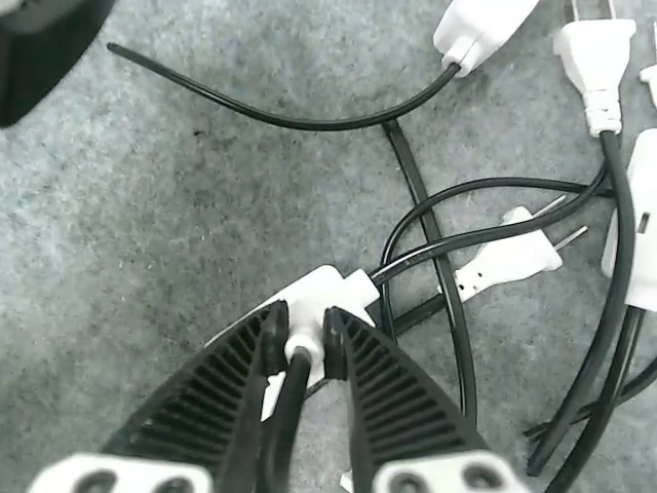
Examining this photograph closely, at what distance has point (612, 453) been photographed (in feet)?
0.515

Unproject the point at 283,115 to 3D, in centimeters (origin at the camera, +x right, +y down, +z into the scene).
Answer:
(-1.3, -4.1, 15.3)

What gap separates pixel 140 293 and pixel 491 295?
4.57 inches

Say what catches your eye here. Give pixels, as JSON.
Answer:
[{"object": "white plug", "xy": [340, 287]}]

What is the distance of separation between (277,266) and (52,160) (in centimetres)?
8.1

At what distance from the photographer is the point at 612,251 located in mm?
153

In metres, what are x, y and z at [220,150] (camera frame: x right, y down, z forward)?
(-0.034, -0.030, 0.153)

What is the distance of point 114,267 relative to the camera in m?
0.154

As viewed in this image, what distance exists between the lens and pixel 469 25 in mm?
143

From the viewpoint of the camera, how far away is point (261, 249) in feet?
0.505

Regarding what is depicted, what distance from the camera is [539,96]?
154 mm

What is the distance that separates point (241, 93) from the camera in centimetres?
15.3

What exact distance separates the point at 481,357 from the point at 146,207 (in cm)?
12.2

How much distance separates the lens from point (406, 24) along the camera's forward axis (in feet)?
0.503

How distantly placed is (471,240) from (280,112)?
0.075m
